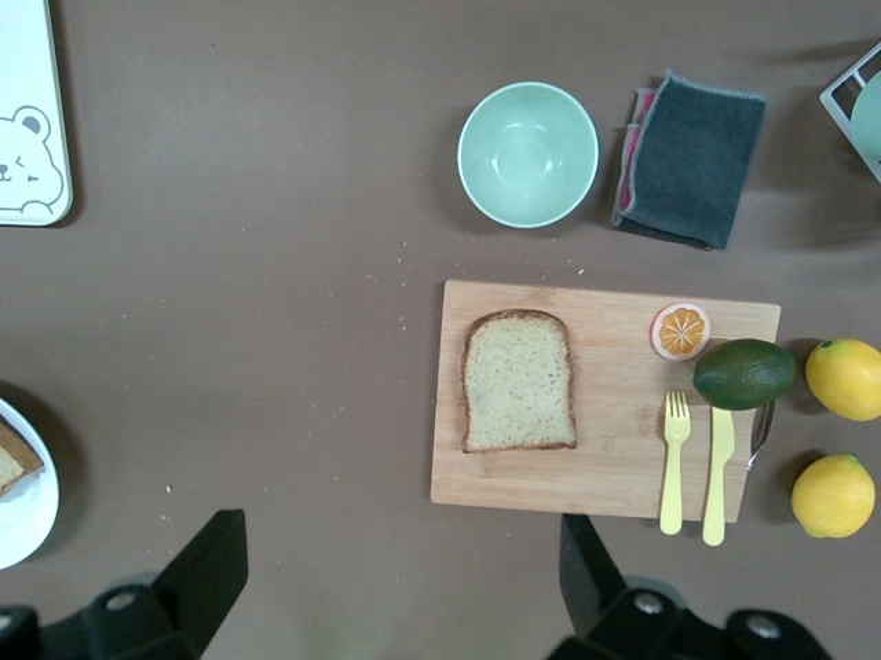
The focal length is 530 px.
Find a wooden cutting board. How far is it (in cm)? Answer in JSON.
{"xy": [613, 475], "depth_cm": 55.4}
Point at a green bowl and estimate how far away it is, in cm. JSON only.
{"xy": [527, 140], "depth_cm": 48.2}
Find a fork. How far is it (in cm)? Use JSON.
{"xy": [677, 418], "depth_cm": 52.7}
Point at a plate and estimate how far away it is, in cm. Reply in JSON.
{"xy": [29, 508], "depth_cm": 56.9}
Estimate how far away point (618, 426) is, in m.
0.54
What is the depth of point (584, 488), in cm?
55.9
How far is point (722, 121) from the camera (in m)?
0.48
